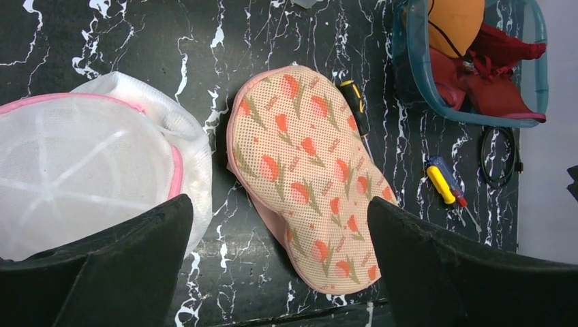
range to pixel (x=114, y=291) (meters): 0.08
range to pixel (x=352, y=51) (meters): 0.45
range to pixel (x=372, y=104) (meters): 0.47
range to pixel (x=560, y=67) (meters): 0.67
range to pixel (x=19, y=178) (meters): 0.20
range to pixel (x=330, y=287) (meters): 0.38
